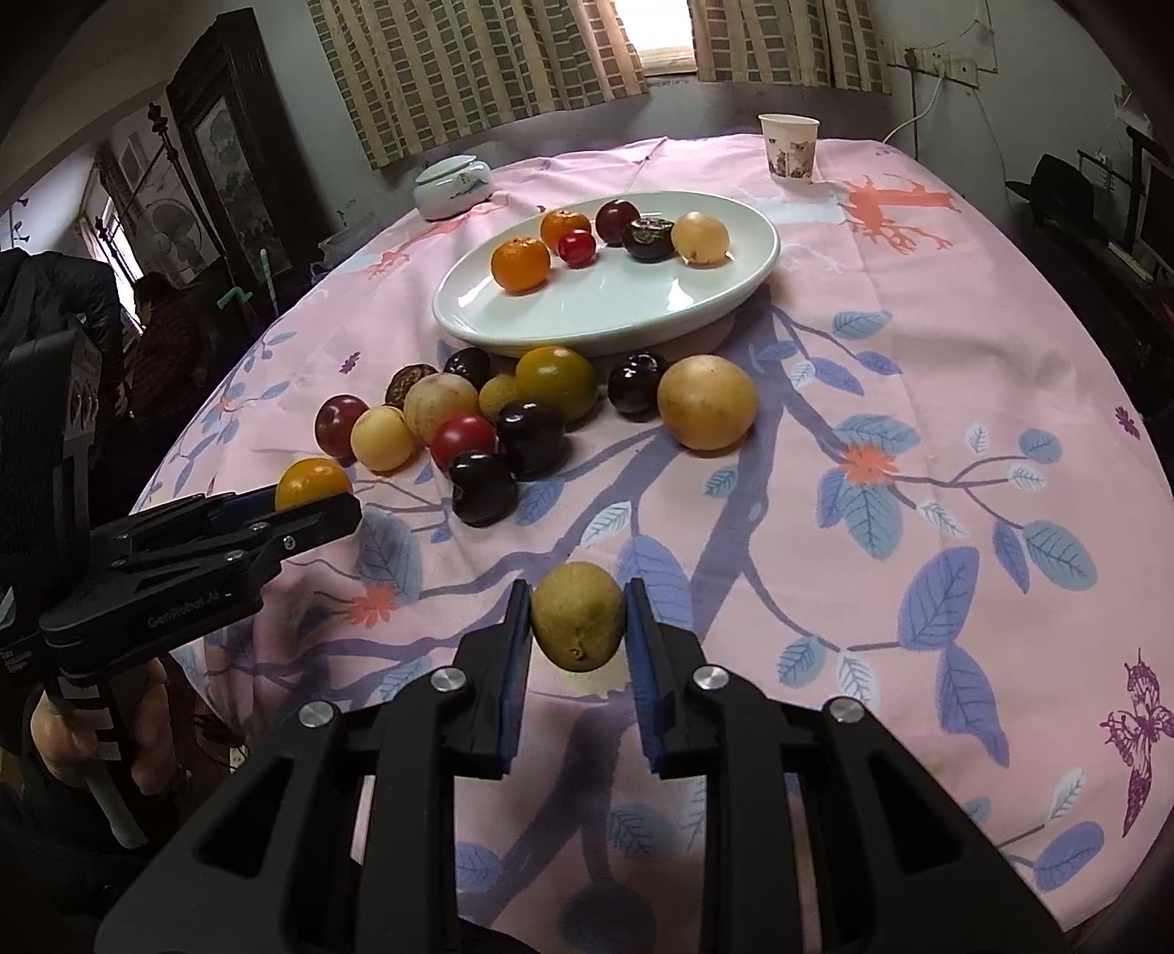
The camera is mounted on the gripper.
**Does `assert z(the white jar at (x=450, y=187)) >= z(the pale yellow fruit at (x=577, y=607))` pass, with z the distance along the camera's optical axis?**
yes

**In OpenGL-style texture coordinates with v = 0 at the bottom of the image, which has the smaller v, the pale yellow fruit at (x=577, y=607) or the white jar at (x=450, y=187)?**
the pale yellow fruit

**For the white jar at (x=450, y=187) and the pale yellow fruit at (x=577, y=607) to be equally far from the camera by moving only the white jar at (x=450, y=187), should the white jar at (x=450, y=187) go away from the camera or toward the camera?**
toward the camera

